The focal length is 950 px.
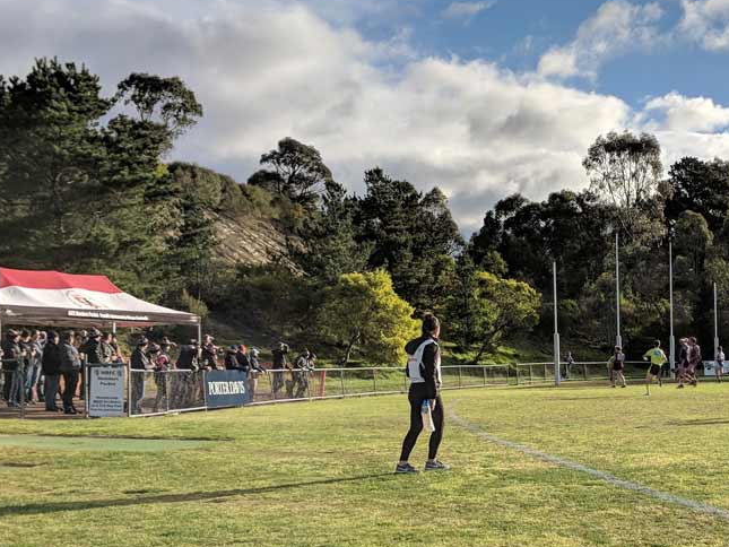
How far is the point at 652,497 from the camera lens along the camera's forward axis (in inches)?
359

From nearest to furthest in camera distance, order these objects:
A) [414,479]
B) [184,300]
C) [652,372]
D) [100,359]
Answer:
[414,479] < [100,359] < [652,372] < [184,300]

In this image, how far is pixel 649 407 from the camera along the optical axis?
24264 mm

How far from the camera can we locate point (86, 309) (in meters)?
29.4

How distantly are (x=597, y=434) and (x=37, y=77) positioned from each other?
40143mm

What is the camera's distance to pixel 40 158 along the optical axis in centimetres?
4715

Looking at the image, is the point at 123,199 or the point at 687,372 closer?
the point at 687,372

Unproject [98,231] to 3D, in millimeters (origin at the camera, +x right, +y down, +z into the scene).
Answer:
(-12649, -2027, 46217)

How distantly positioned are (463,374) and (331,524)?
37.4 m

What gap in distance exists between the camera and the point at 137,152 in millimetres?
50990

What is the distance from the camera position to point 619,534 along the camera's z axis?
740 cm

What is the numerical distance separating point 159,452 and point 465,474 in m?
5.44

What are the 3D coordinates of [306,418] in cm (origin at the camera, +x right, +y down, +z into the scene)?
(-132, 336, 2213)

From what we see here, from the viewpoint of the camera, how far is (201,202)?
67.8 meters

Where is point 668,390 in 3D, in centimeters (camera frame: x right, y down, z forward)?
(1199, 462, 3693)

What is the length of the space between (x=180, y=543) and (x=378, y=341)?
49.7 metres

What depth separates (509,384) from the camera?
1867 inches

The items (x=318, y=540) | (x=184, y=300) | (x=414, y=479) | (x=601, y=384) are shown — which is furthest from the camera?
(x=184, y=300)

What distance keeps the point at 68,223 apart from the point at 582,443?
1492 inches

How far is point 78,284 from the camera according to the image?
31592 millimetres

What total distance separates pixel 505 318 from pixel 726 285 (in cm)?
1962

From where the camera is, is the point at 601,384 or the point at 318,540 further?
the point at 601,384
